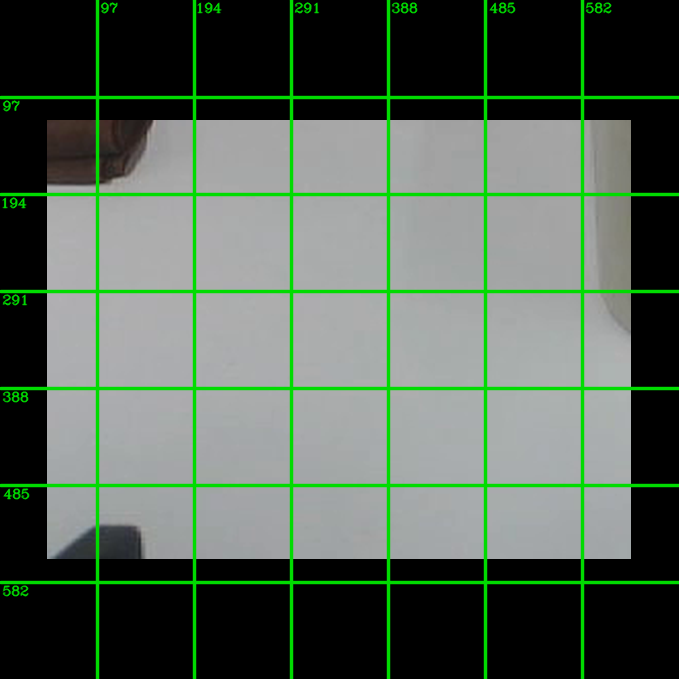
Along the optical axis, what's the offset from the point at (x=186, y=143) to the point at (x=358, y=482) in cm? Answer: -13.9
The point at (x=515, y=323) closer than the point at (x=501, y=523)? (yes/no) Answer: no
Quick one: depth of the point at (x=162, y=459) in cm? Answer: 42.7
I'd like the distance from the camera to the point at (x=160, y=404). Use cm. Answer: 44.5
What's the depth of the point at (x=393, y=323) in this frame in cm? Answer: 46.1
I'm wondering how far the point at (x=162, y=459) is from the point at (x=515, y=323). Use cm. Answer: 16.4
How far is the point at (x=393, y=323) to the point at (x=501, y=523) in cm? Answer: 11.1
